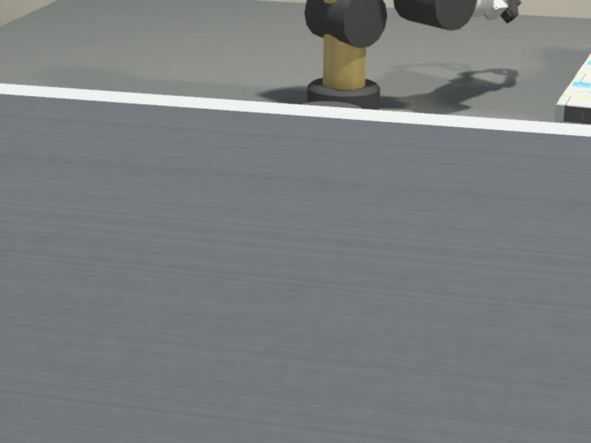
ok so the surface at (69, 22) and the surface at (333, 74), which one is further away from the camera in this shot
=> the surface at (69, 22)
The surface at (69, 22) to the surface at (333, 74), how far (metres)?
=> 0.72 meters
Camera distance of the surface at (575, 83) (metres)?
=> 1.00 meters
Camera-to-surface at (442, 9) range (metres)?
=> 1.62 meters
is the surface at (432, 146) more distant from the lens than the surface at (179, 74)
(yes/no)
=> no
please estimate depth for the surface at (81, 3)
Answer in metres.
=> 2.39 meters
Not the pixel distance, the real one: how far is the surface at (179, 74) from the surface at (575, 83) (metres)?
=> 0.98 meters
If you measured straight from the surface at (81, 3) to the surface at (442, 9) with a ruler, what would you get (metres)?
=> 0.97 meters
